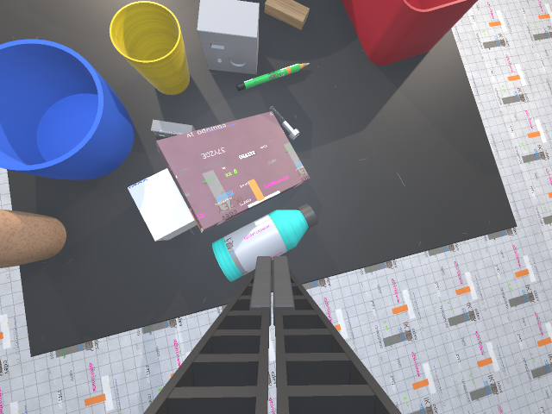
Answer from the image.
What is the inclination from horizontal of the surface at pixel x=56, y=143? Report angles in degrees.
0

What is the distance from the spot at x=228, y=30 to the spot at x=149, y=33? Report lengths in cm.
10.0

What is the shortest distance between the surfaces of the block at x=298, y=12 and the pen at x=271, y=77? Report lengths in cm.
5.8

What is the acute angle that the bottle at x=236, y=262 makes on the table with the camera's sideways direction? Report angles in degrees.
28

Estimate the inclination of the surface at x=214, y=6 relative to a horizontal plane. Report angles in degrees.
0

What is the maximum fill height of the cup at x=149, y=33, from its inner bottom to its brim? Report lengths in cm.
7.1

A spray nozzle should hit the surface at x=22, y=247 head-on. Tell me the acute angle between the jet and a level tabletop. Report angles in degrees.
2

